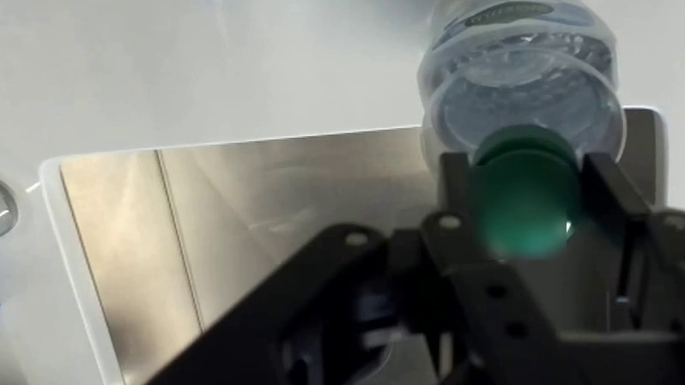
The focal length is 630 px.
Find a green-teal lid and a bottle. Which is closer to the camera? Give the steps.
Green-teal lid: at (528, 193), depth ≈ 16.1 cm
Bottle: at (523, 82), depth ≈ 19.9 cm
Comparison: 16.1 < 19.9
Closer to the camera: green-teal lid
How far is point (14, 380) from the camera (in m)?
0.49
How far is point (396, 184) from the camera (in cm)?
61.0
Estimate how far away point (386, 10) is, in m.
0.38
